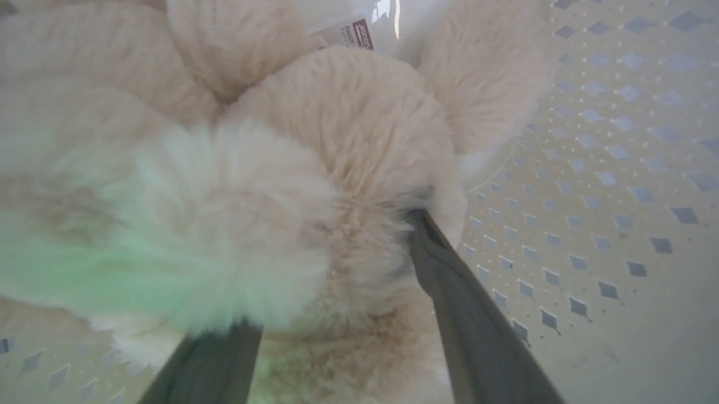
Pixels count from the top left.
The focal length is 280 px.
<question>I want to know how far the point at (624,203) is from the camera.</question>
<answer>Roughly 110 millimeters</answer>
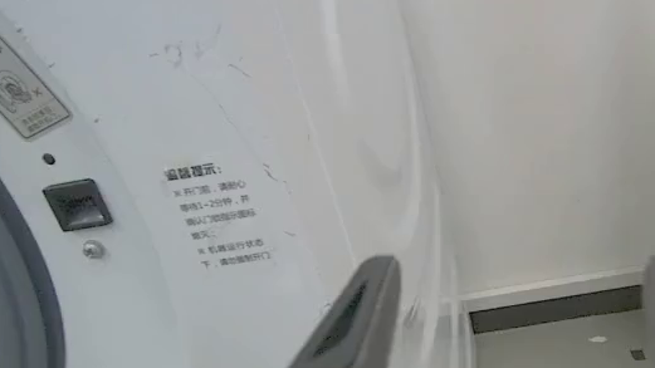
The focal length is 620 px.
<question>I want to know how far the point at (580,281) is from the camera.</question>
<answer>Roughly 826 millimeters</answer>
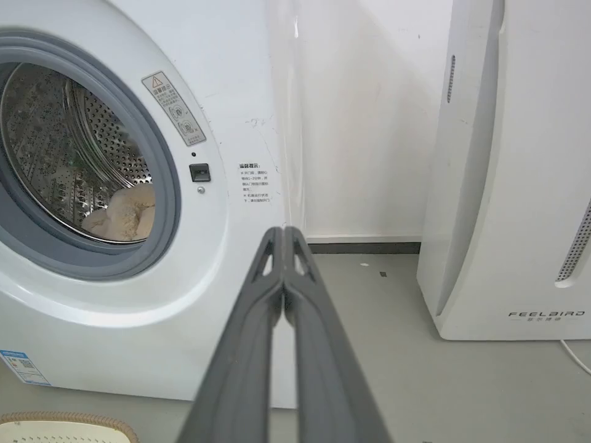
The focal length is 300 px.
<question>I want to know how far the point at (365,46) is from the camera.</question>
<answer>Roughly 714 millimeters</answer>
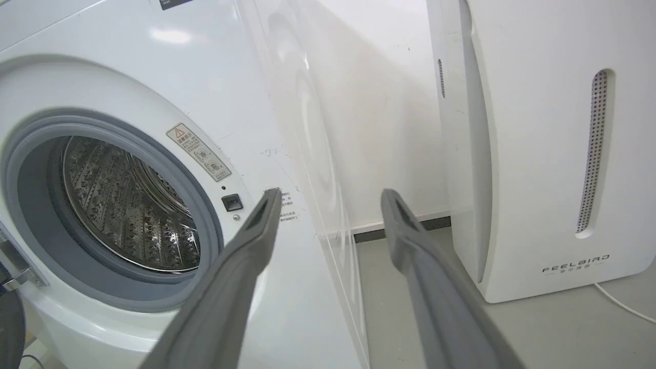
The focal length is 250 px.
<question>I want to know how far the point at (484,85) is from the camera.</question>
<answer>Roughly 395 millimeters</answer>
